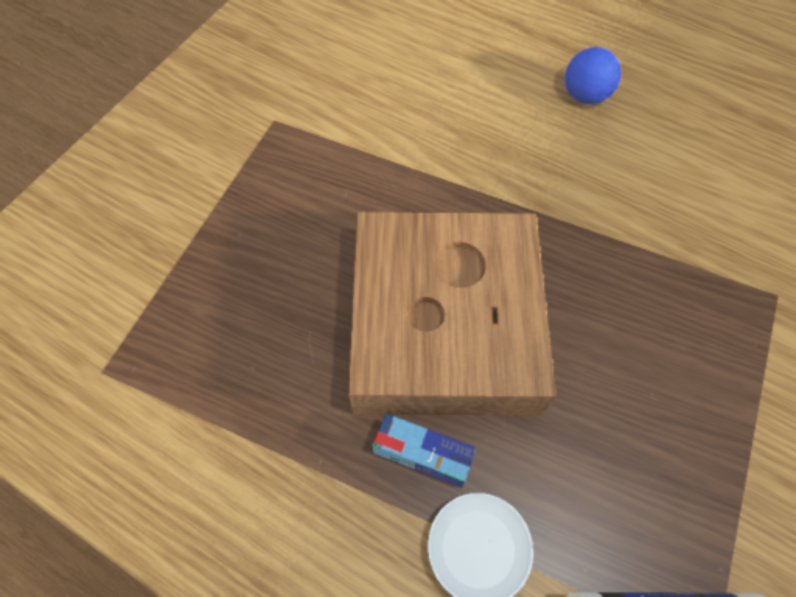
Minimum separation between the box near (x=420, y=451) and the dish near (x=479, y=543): 0.007 m
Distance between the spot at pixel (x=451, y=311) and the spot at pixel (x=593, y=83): 0.273 m
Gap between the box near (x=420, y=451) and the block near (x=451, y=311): 0.006 m
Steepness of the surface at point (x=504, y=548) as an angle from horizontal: 0 deg
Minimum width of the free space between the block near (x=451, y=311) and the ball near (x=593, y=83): 0.161 m
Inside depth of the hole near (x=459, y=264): 0.008 m
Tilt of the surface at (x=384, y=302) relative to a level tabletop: 0 deg
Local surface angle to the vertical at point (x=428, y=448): 90 deg
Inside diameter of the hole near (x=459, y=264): 0.040 m
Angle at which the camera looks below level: 64 deg
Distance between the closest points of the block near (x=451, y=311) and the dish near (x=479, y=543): 0.059 m
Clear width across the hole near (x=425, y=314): 0.028 m
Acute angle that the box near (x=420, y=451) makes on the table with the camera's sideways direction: 21 deg
